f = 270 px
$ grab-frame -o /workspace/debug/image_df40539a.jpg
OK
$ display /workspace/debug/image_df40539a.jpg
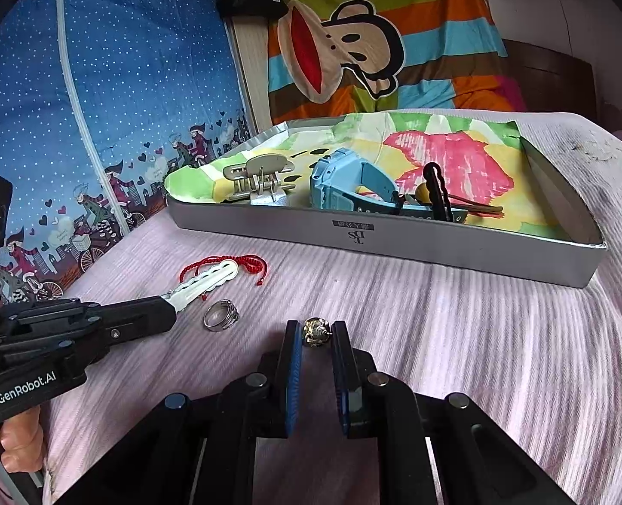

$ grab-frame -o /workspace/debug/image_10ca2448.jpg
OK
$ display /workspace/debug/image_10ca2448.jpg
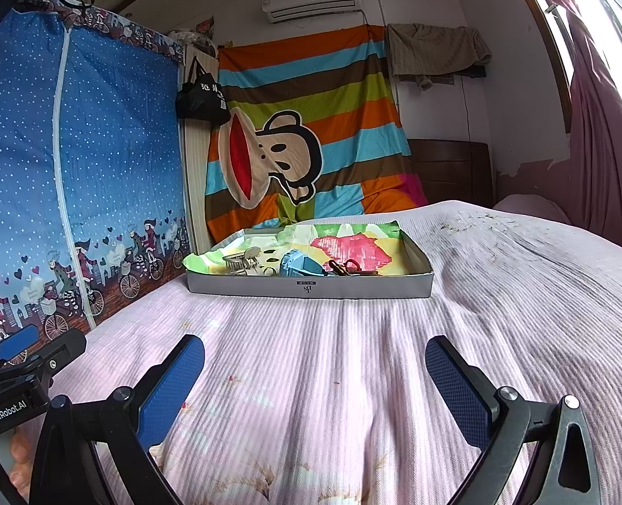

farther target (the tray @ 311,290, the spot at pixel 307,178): The spot at pixel 307,178.
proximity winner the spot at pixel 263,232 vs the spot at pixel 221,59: The spot at pixel 263,232.
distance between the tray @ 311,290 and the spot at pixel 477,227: 395 millimetres.
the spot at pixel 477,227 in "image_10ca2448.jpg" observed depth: 477 millimetres.
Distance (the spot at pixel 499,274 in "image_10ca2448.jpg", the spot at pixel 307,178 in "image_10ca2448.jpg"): 1392 millimetres.
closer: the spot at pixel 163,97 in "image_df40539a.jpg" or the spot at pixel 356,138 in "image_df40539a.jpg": The spot at pixel 356,138 in "image_df40539a.jpg".
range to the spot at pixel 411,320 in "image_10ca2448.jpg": 265 millimetres.
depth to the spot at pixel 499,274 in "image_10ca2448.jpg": 296 millimetres.
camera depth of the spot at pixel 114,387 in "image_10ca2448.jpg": 164 millimetres.
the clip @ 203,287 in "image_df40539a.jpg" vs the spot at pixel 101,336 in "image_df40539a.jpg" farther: The clip @ 203,287 in "image_df40539a.jpg".
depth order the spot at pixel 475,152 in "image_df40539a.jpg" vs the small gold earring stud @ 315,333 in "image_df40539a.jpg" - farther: The spot at pixel 475,152 in "image_df40539a.jpg".
